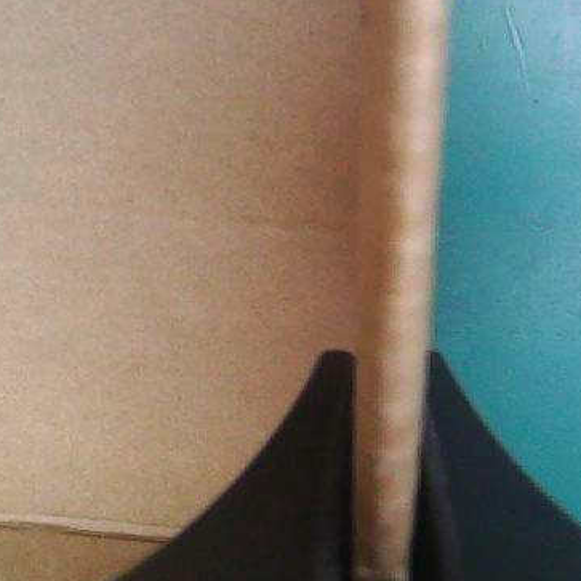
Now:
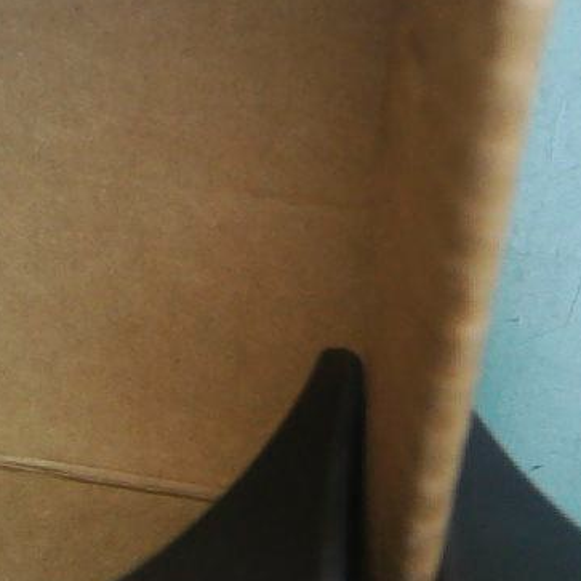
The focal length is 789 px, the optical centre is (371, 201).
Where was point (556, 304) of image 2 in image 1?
[578, 323]
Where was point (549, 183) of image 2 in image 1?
out of view
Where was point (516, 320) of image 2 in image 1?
[501, 345]
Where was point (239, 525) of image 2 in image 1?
on the gripper
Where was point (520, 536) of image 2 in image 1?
on the gripper
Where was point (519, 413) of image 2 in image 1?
hidden
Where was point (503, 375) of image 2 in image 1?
hidden
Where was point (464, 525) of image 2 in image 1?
on the gripper
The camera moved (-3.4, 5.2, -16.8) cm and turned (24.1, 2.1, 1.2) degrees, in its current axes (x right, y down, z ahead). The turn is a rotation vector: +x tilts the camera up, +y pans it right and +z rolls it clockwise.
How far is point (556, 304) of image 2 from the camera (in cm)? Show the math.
In image 1: (578, 323)
Lens distortion: small
Without the rotation = (578, 323) rotated by (-24.1, -2.1, -1.2) degrees = (587, 702)
Shift in y = 702 - 304 = 398 px
Pixels from centre = 702 - 201 = 501 px
Depth = (focal length * move down - pixels from centre * move ahead) / shift = (789 * 5.2 - 501 * (-16.8)) / 398 = (4102.8 - (-8416.8)) / 398 = 12519.6 / 398 = 31.5 cm
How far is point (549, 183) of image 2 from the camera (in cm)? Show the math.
In image 1: out of view, so can't triangulate
Estimated depth ≈ 32.1 cm
